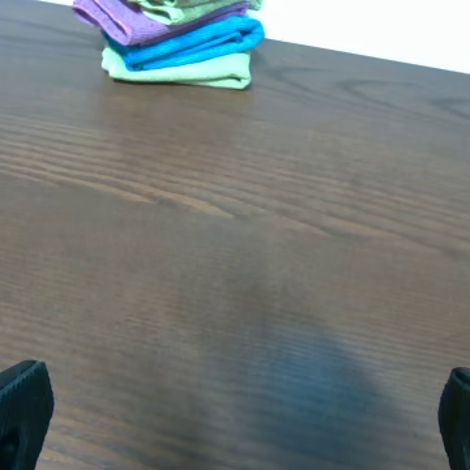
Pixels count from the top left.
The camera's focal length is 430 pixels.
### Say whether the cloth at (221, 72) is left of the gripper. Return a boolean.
True

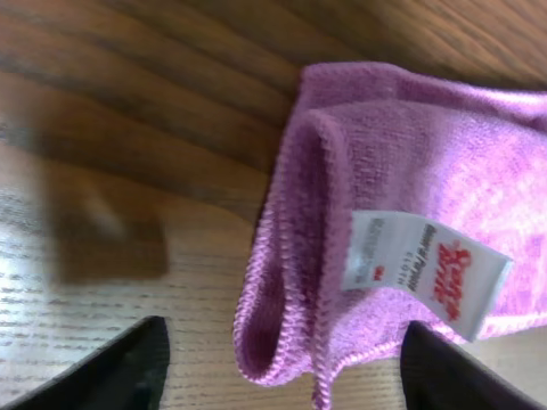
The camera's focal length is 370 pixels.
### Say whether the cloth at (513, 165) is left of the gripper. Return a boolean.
False

